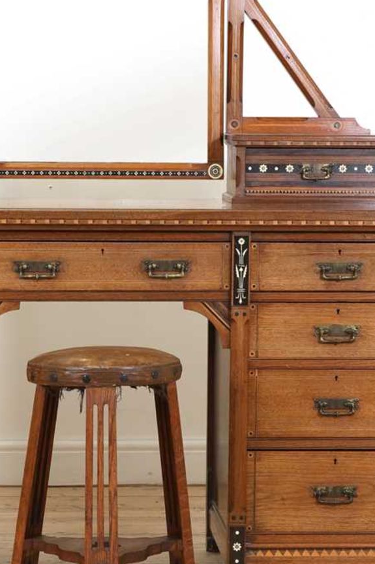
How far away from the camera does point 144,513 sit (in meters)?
4.06

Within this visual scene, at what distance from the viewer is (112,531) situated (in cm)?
289

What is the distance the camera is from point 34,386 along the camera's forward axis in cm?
434

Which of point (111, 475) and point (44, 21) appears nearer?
point (111, 475)

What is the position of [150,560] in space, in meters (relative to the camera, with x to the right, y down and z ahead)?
(-0.10, 0.72, 3.63)

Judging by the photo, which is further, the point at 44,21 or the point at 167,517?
the point at 44,21

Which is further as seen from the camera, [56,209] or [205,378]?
[205,378]

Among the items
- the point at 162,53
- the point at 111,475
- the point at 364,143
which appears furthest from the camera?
the point at 162,53

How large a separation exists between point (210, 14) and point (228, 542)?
1.40 metres

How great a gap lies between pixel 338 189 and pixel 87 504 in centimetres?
109

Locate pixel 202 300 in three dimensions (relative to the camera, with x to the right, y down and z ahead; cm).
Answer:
(3, 4, 323)

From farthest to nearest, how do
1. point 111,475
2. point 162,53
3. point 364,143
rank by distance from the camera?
point 162,53, point 364,143, point 111,475

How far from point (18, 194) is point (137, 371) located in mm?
1470

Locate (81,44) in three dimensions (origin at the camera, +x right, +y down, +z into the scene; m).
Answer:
(-0.31, -0.70, 4.18)

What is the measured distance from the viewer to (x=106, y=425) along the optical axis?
3135mm

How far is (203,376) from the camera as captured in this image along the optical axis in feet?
14.4

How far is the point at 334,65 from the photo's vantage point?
433 cm

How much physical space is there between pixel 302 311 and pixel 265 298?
0.09 m

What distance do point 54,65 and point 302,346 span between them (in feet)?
4.49

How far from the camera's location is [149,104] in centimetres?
425

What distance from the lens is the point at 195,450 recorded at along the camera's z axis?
175 inches

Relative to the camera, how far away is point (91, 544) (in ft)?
9.52

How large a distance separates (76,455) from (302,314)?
4.45ft
